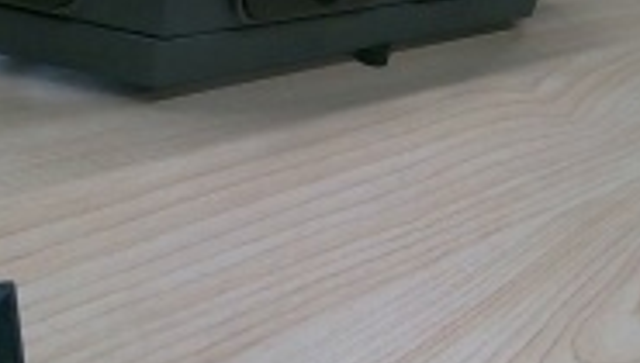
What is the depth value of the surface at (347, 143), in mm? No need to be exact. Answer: Roughly 309 mm
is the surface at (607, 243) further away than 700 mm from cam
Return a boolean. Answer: False
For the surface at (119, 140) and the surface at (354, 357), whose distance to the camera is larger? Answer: The surface at (119, 140)
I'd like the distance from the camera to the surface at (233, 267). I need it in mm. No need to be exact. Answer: Roughly 229 mm
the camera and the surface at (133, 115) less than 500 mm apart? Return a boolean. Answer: True
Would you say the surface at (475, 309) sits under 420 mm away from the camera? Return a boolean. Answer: True
